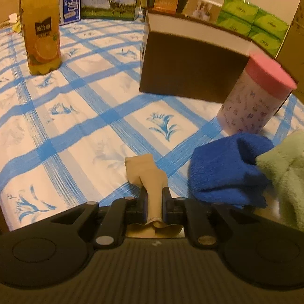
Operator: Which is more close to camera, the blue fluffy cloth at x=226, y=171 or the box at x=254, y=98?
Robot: The blue fluffy cloth
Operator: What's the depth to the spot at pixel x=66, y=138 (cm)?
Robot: 22.1 centimeters
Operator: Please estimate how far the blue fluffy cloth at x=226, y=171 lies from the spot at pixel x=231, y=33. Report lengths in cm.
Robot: 45.6 centimeters
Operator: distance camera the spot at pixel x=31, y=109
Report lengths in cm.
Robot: 24.1 centimeters
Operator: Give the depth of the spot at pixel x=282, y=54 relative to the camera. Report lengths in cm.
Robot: 42.8 centimeters
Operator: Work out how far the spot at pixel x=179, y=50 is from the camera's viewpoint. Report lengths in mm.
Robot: 233 millimeters
